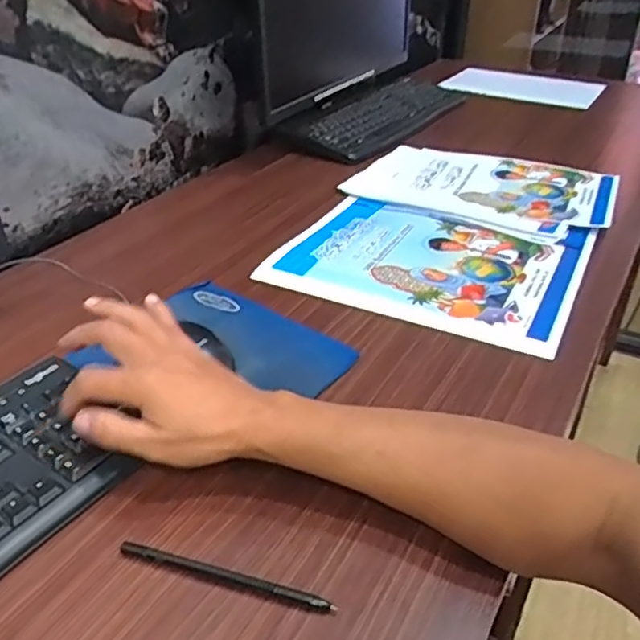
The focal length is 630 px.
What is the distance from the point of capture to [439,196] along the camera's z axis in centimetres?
91.1

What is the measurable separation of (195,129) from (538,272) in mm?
562

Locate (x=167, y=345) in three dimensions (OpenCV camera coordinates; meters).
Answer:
(-0.110, 0.018, 0.456)

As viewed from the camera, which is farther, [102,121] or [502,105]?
[502,105]

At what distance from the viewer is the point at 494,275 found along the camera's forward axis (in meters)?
0.706

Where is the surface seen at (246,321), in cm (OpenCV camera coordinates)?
(-7.3, 0.1, 62.5)

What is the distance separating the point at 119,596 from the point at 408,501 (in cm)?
18.6

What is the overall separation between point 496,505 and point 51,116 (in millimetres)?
660

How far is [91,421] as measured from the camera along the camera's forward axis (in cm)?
42.0

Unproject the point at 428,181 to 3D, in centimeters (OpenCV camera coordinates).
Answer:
(16.0, -20.4, 92.7)

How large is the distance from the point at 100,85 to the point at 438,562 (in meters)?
0.685

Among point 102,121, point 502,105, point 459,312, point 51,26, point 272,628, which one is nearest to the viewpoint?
point 272,628

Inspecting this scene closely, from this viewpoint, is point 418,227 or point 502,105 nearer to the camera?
point 418,227

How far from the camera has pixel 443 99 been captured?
1.353 m

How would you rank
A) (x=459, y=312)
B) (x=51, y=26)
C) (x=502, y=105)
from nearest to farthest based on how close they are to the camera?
(x=459, y=312) → (x=51, y=26) → (x=502, y=105)

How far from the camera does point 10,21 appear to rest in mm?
663

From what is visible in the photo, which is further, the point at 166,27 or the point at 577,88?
the point at 577,88

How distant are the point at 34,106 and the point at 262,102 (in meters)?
0.320

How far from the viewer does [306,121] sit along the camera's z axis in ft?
3.423

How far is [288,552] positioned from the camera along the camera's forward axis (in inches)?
15.85

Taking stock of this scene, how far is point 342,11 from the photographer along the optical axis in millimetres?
1345

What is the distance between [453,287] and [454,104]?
834mm

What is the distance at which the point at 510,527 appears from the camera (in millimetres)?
381
